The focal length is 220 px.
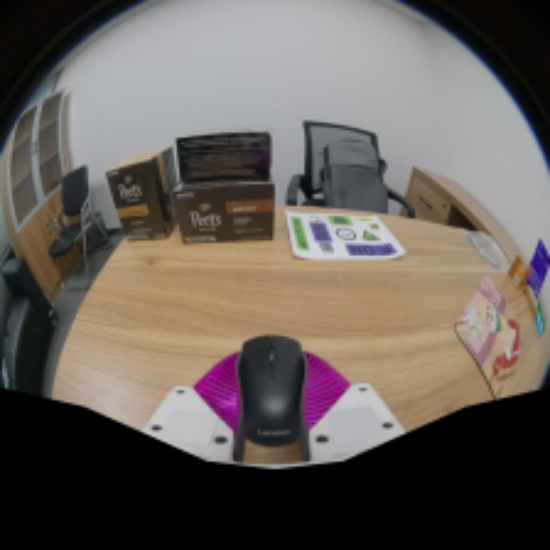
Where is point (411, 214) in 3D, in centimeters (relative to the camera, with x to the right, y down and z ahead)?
(64.7, -28.1, 84.6)

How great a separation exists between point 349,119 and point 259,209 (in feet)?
4.424

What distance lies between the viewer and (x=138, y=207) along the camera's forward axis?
287mm

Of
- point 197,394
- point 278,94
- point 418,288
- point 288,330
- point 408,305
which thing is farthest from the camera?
point 278,94

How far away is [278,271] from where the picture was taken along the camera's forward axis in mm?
290

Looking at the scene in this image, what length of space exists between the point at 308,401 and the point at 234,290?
190mm

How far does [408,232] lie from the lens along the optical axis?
390 mm

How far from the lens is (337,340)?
0.716 ft

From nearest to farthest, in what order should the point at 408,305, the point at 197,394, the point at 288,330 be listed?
the point at 197,394 < the point at 288,330 < the point at 408,305

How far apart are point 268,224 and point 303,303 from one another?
13.5cm

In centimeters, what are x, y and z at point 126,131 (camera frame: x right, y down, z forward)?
(-112.9, -108.0, 101.8)

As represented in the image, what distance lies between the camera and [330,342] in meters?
0.216

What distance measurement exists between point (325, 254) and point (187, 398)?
0.278 metres

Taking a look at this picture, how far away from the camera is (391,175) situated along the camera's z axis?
53.41 inches

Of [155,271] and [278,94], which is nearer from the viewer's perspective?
[155,271]

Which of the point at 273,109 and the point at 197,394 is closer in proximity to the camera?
the point at 197,394

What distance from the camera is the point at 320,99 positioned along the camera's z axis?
1.014 m

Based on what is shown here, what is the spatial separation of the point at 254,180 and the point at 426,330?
12.15 inches

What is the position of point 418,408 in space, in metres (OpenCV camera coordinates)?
(0.150, 0.142, 0.150)

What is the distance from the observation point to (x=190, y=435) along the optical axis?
0.061m

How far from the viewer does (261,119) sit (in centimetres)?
112.6

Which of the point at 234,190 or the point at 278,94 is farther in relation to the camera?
the point at 278,94

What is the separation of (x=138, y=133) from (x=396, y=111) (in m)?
1.883
